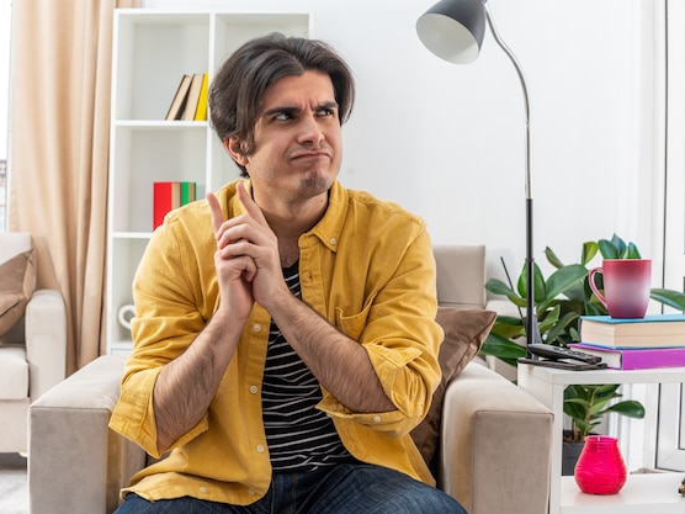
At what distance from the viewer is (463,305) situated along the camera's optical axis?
331 centimetres

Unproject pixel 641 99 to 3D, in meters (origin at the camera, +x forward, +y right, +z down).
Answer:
(3.55, 1.07, -0.56)

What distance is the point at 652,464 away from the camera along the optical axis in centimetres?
350

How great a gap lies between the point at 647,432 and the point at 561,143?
3.68ft

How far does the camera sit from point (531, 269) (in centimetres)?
234

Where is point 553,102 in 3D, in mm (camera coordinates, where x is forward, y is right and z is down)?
(3818, 812, -592)

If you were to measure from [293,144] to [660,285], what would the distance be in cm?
223

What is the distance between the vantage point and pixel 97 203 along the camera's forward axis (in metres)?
4.01

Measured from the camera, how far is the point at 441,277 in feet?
10.8

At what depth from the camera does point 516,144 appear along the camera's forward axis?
12.7ft

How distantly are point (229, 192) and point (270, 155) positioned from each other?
18 centimetres

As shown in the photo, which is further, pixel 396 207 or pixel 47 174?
pixel 47 174

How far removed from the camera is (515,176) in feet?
12.7

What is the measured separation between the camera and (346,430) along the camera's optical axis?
5.33 feet

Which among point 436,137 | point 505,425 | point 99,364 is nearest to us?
point 505,425

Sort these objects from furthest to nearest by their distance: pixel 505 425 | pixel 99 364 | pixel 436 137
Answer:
pixel 436 137
pixel 99 364
pixel 505 425

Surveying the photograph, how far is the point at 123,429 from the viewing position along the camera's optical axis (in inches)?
61.9

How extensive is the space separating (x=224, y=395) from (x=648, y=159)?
239 cm

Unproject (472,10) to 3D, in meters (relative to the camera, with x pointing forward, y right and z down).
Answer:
(2.27, 0.30, -0.56)

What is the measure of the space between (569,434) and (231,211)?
1788 mm

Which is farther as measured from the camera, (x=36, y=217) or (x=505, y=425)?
(x=36, y=217)

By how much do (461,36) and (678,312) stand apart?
1494 mm

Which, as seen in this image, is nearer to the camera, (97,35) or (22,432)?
(22,432)
